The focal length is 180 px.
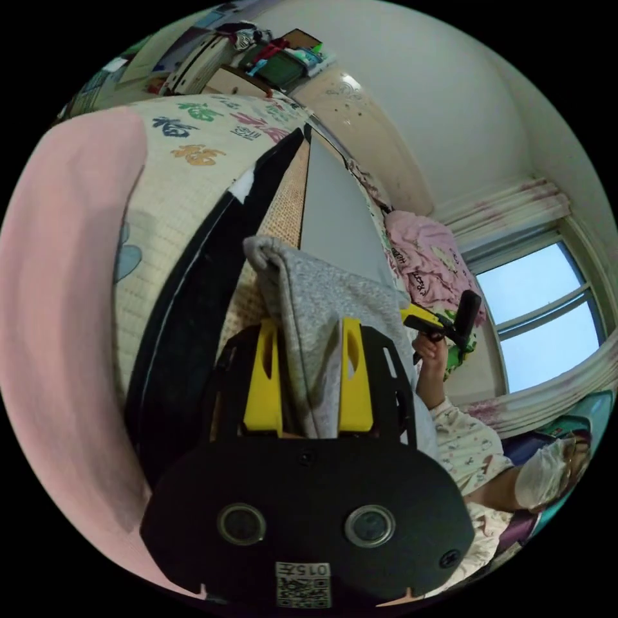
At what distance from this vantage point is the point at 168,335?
119 millimetres

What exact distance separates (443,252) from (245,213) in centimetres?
172.2

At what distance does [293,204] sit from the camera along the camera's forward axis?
0.352 m

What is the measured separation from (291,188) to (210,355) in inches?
15.90

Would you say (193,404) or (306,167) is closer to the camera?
(193,404)

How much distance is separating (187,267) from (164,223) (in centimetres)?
6.7

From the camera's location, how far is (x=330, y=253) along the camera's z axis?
397 millimetres

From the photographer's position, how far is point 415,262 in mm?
1142

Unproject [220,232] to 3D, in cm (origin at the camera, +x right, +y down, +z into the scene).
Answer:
(-10.9, -10.0, 18.7)

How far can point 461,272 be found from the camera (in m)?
1.262

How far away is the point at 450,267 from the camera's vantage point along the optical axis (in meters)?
1.229

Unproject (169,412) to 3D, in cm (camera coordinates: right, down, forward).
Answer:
(-10.7, 7.2, 10.0)

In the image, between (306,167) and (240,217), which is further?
(306,167)

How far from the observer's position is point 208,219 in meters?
0.179

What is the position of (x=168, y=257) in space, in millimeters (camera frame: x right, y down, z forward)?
(-138, -57, 137)

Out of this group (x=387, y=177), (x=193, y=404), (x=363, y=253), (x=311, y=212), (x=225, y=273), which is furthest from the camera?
(x=387, y=177)

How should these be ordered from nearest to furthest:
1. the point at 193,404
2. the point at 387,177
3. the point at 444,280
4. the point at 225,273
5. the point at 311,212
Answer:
1. the point at 193,404
2. the point at 225,273
3. the point at 311,212
4. the point at 444,280
5. the point at 387,177

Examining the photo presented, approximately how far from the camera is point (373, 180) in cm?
157.2

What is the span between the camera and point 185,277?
0.144 meters

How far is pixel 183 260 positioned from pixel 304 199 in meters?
0.362

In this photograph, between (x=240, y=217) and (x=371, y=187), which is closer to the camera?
(x=240, y=217)

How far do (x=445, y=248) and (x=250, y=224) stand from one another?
182.4 centimetres

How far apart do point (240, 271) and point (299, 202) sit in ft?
0.932
